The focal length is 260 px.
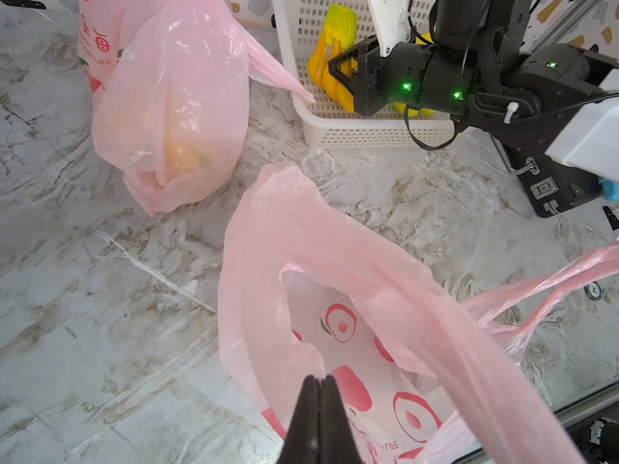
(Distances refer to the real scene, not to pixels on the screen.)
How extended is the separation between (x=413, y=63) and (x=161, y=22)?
0.788ft

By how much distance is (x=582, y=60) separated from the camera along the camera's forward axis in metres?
0.216

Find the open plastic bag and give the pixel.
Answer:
(316, 241)

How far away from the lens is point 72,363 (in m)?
0.297

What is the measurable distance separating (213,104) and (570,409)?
2.218 feet

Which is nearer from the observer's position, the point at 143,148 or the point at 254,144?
the point at 143,148

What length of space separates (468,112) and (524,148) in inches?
2.37

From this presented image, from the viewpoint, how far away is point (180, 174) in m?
0.302

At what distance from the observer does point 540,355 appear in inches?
16.47

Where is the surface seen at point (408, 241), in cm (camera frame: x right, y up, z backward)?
(16.7, -1.5, -42.6)

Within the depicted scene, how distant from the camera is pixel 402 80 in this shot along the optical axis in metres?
0.292

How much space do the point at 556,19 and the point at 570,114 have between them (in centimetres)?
68.5

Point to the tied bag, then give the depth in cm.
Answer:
(172,100), 25.5 cm

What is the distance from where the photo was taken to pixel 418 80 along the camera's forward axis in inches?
11.10

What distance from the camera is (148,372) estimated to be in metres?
0.307

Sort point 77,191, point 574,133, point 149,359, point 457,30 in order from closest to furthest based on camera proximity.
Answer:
point 574,133, point 457,30, point 149,359, point 77,191

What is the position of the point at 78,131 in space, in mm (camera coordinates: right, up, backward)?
(-312, 127, -373)

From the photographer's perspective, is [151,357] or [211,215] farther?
[211,215]

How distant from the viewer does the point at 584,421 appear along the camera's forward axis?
15.29 inches
